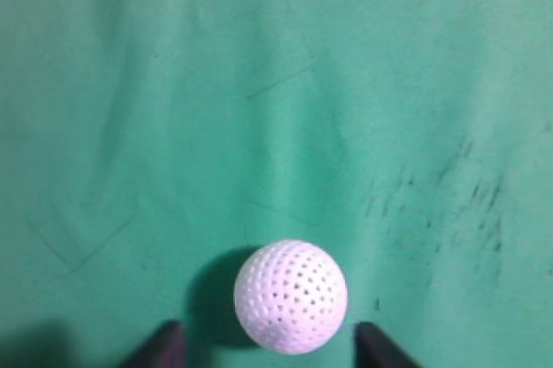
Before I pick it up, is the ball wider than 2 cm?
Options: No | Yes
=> Yes
